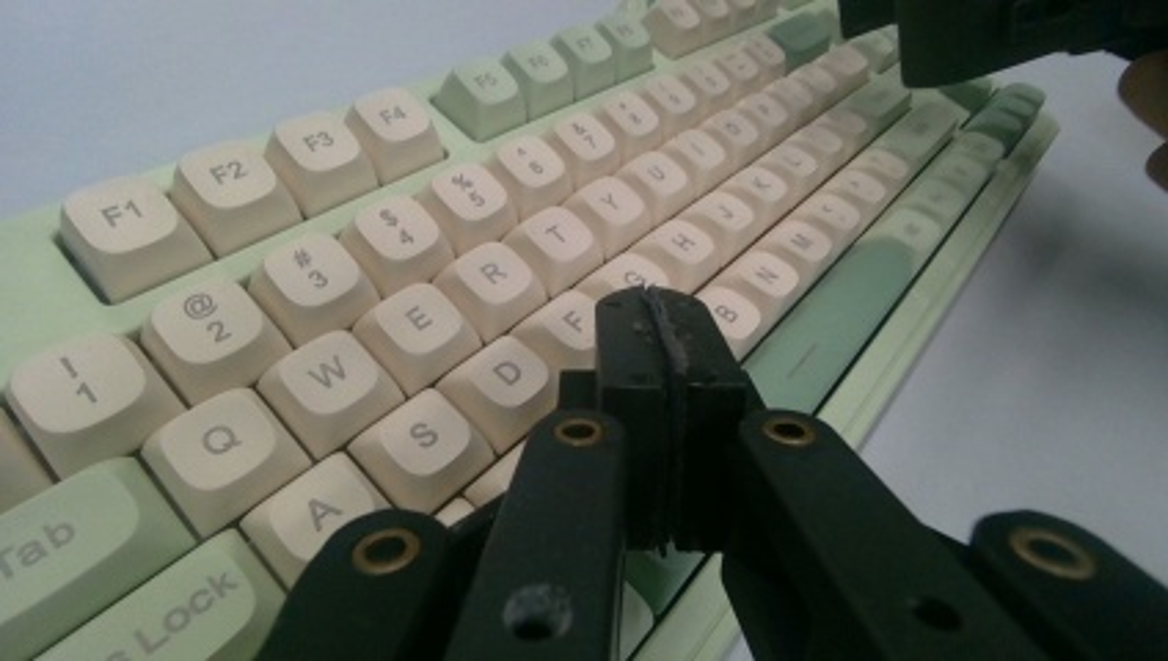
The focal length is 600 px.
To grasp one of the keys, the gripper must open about 1.7 cm.
